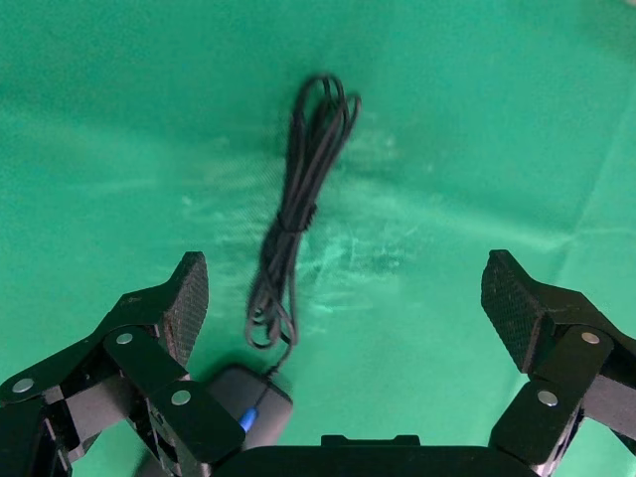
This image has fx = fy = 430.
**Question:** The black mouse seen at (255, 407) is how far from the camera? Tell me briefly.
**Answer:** About 23.4 cm.

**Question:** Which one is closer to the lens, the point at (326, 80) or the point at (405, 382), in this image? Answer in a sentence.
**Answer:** That would be the point at (326, 80).

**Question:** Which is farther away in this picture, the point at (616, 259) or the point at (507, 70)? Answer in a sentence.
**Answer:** The farther one is the point at (616, 259).

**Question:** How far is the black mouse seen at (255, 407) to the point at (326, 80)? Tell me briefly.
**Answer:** Roughly 17.3 cm in a straight line.

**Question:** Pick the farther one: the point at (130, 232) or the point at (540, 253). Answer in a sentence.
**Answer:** The point at (540, 253) is further away.

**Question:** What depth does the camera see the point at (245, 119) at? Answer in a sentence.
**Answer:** That's 20.4 cm.

